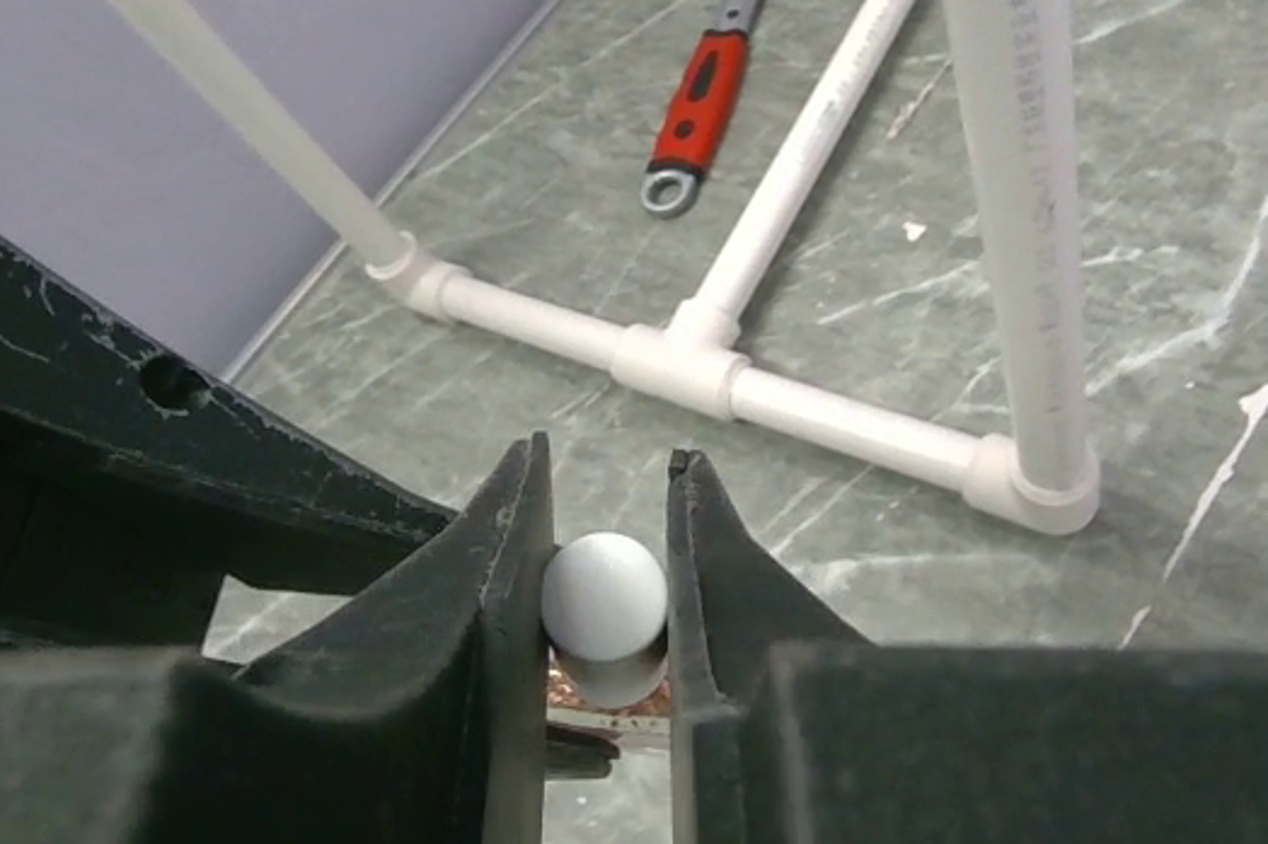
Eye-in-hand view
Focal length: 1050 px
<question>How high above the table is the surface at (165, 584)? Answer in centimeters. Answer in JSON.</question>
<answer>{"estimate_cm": 32.6}</answer>
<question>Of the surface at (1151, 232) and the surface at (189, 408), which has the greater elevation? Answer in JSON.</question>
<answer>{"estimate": "surface at (189, 408)"}</answer>
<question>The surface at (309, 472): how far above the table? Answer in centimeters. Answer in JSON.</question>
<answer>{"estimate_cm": 33.9}</answer>
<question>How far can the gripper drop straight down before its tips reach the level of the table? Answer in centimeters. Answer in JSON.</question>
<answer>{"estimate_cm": 32.5}</answer>
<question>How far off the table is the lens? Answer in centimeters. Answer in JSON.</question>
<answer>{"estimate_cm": 45.0}</answer>
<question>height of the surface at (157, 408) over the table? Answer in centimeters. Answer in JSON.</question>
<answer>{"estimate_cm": 35.8}</answer>
